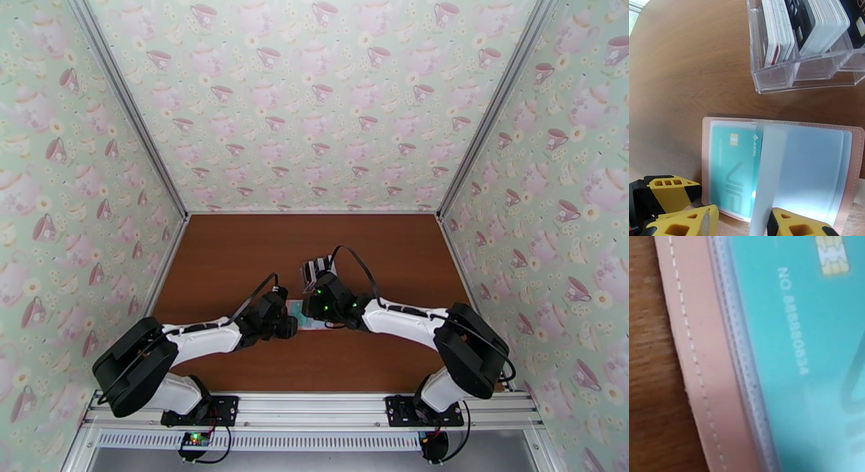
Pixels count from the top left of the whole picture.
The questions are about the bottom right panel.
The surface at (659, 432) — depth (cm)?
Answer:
roughly 9.0 centimetres
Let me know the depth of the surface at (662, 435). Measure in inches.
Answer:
roughly 3.6 inches
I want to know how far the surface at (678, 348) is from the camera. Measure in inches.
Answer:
roughly 3.5 inches
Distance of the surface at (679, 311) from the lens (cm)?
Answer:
roughly 9.0 centimetres
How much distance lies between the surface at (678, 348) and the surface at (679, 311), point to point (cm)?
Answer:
roughly 0.9 centimetres
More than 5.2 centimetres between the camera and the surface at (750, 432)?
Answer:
yes
